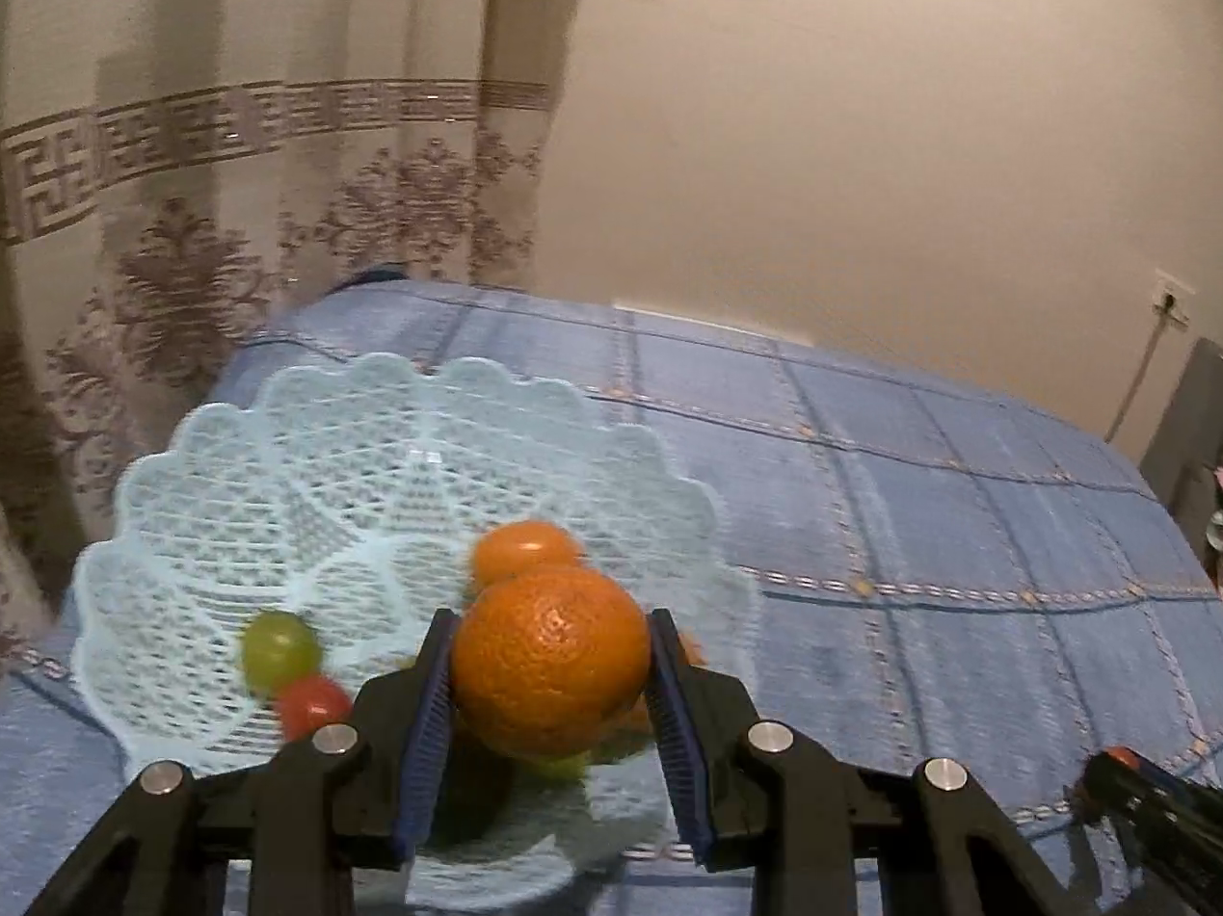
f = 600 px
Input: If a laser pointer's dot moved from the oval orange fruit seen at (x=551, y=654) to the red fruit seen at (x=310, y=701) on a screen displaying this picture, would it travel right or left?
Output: left
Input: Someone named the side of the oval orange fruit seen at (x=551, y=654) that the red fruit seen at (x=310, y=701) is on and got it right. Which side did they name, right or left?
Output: left
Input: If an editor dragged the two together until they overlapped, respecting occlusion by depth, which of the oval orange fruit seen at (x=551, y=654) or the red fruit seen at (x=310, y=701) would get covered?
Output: the red fruit
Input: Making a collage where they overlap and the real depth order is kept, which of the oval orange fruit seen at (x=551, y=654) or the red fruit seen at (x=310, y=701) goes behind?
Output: the red fruit
